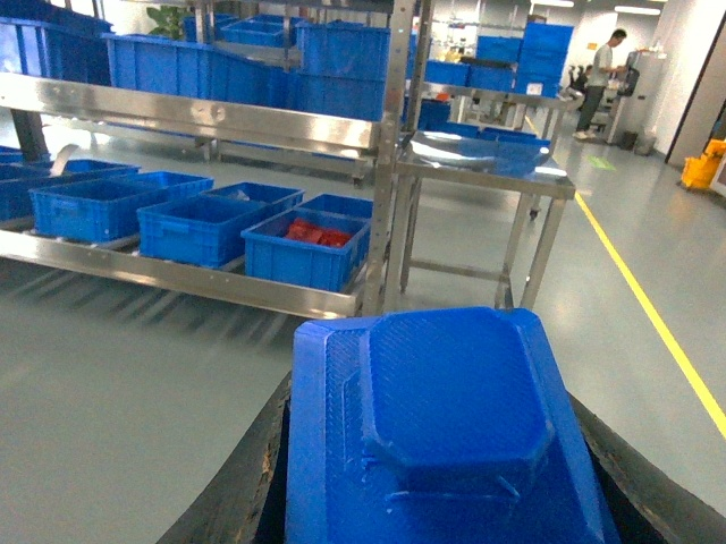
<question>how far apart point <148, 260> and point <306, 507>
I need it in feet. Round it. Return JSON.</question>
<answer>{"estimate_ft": 6}</answer>
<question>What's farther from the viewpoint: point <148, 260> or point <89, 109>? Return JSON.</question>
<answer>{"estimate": "point <148, 260>"}</answer>
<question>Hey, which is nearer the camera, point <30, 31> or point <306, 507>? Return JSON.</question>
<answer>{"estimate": "point <306, 507>"}</answer>
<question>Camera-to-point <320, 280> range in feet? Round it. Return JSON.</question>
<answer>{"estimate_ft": 5}</answer>
